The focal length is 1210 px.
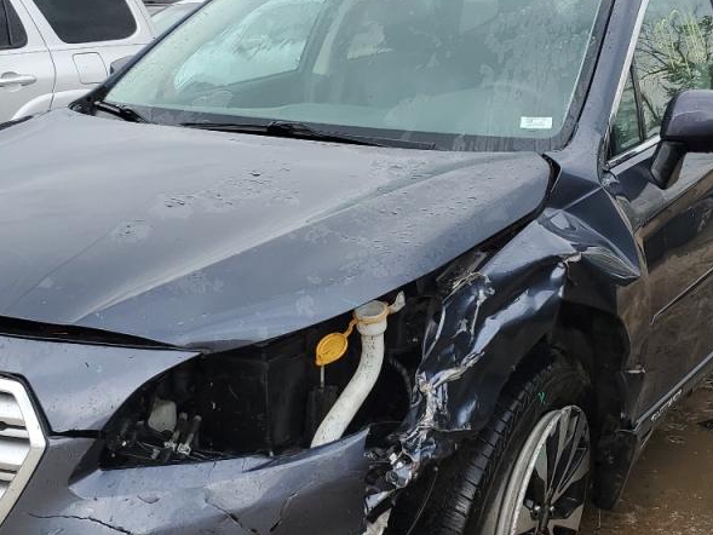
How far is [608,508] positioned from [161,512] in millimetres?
1746

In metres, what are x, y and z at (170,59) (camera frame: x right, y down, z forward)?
(-0.63, -0.70, 4.09)

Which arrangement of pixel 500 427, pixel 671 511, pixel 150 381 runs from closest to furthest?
1. pixel 150 381
2. pixel 500 427
3. pixel 671 511

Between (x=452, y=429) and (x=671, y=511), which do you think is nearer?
(x=452, y=429)

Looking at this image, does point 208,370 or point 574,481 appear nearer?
point 208,370

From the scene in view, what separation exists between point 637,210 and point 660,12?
2.69 ft

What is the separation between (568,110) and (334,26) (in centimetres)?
91

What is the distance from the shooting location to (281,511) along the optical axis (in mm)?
2275

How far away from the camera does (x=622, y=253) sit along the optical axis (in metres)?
3.17

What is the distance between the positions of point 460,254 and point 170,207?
0.66 m

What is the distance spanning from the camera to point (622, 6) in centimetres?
358

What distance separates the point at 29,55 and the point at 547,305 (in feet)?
15.4

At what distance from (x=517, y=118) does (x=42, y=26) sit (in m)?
4.30

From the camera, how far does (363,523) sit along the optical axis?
2.39 meters

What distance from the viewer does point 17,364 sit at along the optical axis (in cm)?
225

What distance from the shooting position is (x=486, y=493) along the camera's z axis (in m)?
2.77

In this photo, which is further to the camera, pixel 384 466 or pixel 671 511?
pixel 671 511

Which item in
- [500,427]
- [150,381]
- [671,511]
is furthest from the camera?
[671,511]

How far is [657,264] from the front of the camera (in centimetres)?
339

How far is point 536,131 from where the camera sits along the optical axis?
329 centimetres

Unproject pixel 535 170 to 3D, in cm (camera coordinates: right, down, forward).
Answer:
(45, -25, 309)

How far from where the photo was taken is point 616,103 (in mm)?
3375

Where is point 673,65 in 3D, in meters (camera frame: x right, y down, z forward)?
(1.00, -0.63, 3.84)
